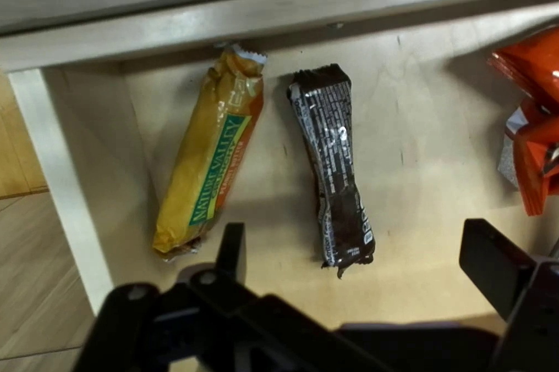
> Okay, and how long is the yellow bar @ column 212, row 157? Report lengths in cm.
About 12.5 cm
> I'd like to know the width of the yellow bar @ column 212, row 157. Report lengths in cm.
About 3.7 cm
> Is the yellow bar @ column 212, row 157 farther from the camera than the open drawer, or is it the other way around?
The yellow bar
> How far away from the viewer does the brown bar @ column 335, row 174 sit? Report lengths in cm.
About 20.0 cm
